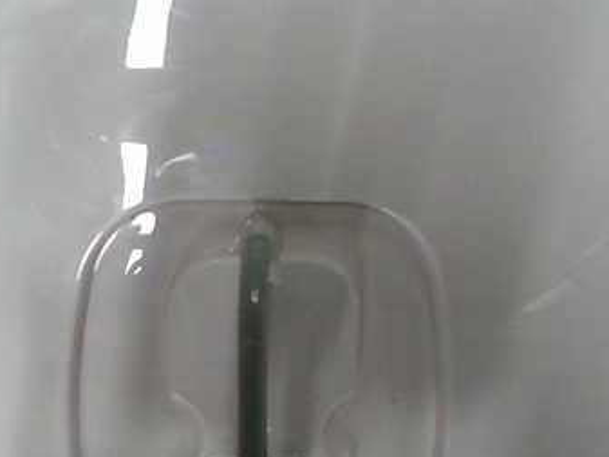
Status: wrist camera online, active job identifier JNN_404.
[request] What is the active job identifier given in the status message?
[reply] It is JNN_404.
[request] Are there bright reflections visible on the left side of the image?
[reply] Yes, there are.
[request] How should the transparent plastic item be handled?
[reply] It should be held gently by its edges to avoid bending or scratching it.
[request] Estimate, in the real 3D scene, the distance from the point at [317, 322] to pixel [183, 327]. Answer in m.
[reply] approx. 0.036 m
[request] Tell me if the point at [317, 322] is nearer to the camera than 0.09 m. Write 1 for yes and 0 for no.
[reply] 0
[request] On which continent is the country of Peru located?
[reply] Peru is located in South America.
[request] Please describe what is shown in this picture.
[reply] The picture shows a close view of a clear, glossy plastic piece with a rounded raised outline and a dark green rod-like object along its middle, against a plain grey background.
[request] Estimate depth: pixel [100, 273]. Answer in m.
[reply] approx. 0.187 m
